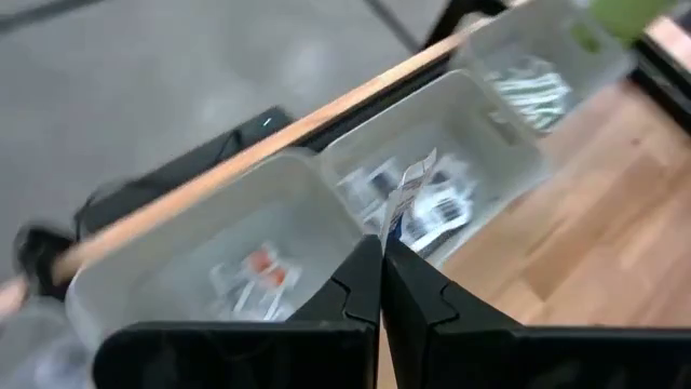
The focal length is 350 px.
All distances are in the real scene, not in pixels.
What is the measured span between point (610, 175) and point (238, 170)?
462 millimetres

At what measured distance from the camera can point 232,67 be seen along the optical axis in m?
1.386

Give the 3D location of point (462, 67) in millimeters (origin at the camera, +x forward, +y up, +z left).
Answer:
(374, 140, -123)

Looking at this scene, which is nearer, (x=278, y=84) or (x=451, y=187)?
(x=451, y=187)

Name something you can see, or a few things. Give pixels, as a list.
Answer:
- sachet [408,195]

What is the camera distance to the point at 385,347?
32.4cm

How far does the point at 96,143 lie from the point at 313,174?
47.90 inches

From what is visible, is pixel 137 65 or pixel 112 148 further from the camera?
pixel 137 65

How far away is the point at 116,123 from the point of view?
1.213 metres

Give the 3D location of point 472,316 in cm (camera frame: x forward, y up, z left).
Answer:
(6.1, -2.1, -2.2)

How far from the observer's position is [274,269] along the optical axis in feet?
1.053

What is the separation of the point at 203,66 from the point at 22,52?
60.6cm

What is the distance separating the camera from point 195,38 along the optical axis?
1.400 meters

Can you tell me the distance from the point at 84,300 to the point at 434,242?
28.8 centimetres

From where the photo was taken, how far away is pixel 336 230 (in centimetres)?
33.0

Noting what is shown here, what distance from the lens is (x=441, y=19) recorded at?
499 millimetres

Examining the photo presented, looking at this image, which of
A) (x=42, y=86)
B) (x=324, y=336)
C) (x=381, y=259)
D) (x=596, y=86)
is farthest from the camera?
(x=42, y=86)

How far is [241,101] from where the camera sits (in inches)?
52.76
